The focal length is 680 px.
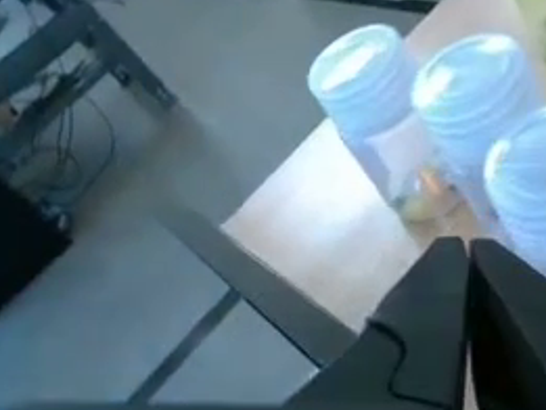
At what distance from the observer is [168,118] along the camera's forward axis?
2.832 meters

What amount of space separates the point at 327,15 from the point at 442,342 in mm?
2686

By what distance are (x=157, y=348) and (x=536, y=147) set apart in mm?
1838

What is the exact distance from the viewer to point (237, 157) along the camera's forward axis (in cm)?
230.6

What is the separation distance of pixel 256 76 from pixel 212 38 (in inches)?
23.46

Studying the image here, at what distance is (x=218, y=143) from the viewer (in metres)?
2.438

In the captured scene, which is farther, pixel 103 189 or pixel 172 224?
pixel 103 189

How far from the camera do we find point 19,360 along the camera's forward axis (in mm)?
2269

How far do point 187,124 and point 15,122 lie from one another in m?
0.606

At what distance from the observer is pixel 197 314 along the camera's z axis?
6.189 ft

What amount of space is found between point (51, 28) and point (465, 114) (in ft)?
9.166

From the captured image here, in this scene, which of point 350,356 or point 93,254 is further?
point 93,254

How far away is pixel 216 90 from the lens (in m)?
2.744

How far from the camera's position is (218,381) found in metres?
1.679

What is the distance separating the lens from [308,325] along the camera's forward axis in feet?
0.587

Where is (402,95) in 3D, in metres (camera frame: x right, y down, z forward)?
(0.040, -0.034, 0.204)

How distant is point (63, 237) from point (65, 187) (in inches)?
10.75

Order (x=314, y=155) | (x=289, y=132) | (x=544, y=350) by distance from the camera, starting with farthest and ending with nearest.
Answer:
1. (x=289, y=132)
2. (x=314, y=155)
3. (x=544, y=350)

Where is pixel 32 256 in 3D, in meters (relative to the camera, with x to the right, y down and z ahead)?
(-0.805, 0.169, 2.559)

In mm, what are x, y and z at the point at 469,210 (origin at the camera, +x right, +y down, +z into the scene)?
(65, 2, 218)

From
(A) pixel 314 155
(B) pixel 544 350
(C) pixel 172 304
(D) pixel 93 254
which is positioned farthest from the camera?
(D) pixel 93 254

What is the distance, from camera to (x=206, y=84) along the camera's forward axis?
2837 mm
